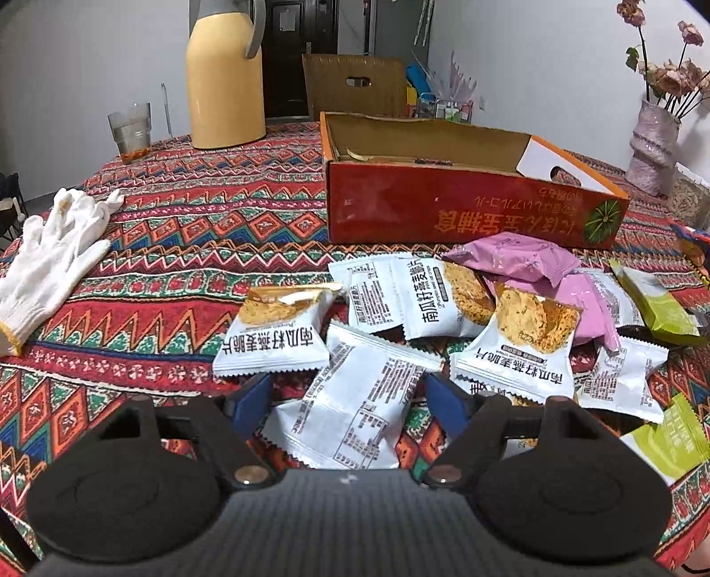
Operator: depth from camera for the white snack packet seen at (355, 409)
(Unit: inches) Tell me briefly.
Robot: Estimated at 5.2 inches.
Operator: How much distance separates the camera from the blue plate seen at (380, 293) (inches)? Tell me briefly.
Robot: I can't answer that: there isn't a blue plate in the photo.
